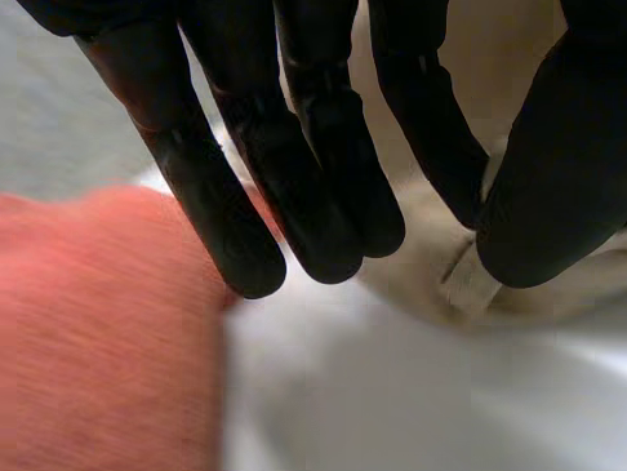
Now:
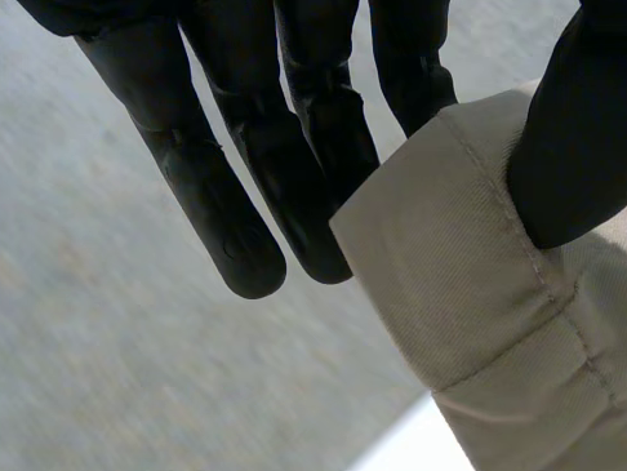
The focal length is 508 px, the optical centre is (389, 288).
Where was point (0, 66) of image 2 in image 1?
out of view
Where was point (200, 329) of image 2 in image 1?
out of view
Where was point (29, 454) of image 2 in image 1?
out of view
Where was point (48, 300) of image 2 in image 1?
out of view
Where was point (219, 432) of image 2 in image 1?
out of view
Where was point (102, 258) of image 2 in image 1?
out of view
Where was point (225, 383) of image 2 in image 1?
out of view
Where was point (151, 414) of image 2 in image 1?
out of view
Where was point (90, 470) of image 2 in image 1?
out of view
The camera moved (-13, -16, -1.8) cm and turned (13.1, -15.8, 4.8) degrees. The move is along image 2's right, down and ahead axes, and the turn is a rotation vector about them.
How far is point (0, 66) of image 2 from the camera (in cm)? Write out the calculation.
Same point in image 1: out of view, so can't triangulate
Depth by eye ≈ 50.3 cm
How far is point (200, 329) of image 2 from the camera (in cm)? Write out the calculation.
Same point in image 1: out of view, so can't triangulate
Depth by eye ≈ 59.3 cm
